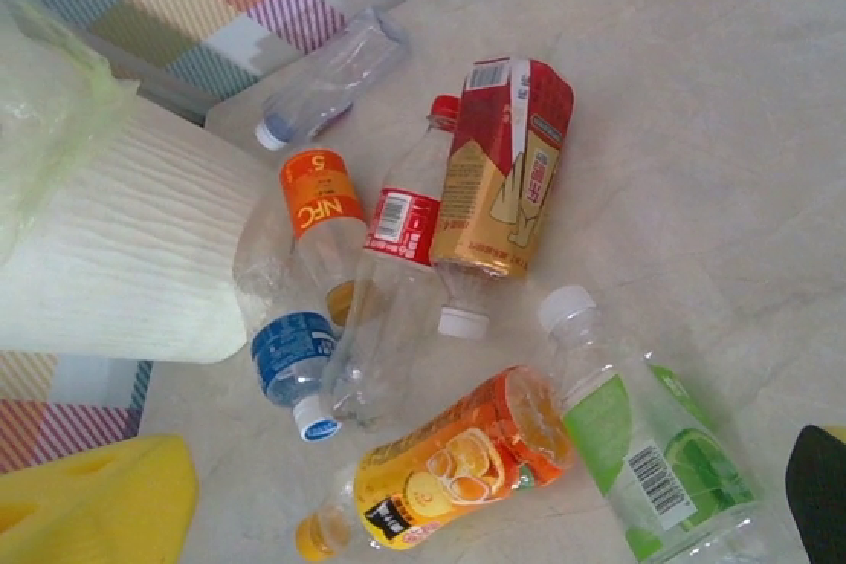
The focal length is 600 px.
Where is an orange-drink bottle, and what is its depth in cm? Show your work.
Pixel: (500, 440)
Endpoints: (408, 435), (450, 520)
Size in pixels = sqrt((450 - 408)^2 + (520 - 435)^2) = 95 px
Real size ≈ 5.2 cm
Distance = focal length * real size / size in pixels = 600 * 5.2 / 95 = 32.8 cm
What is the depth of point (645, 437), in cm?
26.9
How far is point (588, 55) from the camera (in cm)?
42.8
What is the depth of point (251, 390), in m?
0.55
